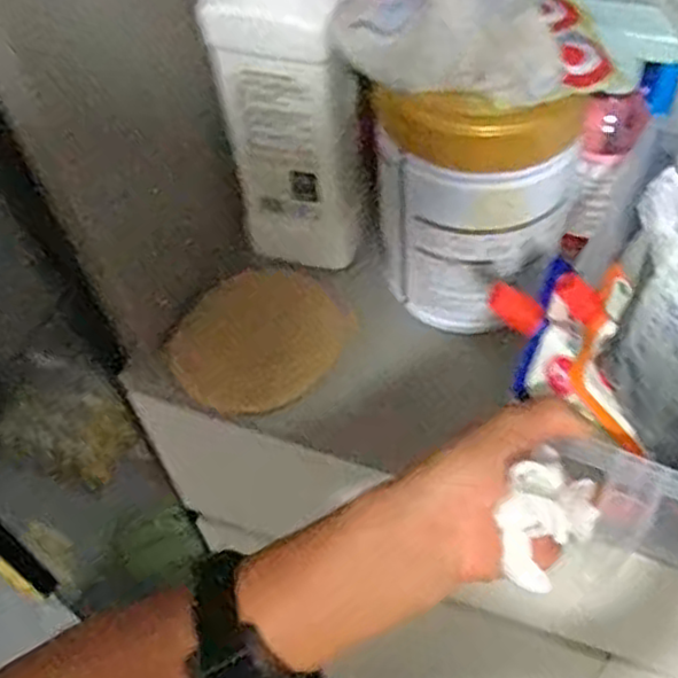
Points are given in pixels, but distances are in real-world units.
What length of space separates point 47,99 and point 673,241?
395mm

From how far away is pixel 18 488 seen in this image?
66.6 centimetres

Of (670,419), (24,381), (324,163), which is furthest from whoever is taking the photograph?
(24,381)

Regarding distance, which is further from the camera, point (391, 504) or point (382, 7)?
point (382, 7)

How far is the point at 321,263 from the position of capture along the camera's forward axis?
625 mm

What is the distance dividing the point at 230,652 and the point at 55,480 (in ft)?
1.199

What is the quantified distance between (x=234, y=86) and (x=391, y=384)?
0.218 m

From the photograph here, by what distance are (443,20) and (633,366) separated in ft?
0.741

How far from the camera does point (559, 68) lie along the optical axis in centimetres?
45.6

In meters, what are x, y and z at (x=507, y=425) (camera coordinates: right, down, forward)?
(0.078, 0.040, 0.366)

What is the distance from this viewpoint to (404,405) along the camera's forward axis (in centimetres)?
57.7

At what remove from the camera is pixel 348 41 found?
0.497 metres

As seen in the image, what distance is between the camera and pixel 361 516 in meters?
0.356

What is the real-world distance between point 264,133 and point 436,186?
0.126 m

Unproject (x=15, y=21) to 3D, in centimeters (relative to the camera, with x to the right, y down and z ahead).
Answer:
(-16.8, -16.5, 47.2)

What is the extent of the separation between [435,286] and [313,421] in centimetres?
12.6

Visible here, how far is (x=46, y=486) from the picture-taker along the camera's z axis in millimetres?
671

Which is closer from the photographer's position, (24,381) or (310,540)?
(310,540)

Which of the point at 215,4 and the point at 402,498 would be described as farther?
the point at 215,4

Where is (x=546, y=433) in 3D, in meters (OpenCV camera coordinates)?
(0.099, 0.045, 0.375)

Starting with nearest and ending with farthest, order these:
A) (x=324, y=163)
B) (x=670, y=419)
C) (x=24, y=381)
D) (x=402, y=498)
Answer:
1. (x=402, y=498)
2. (x=670, y=419)
3. (x=324, y=163)
4. (x=24, y=381)

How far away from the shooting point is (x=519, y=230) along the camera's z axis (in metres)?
0.517

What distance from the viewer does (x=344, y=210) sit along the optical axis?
1.965 ft
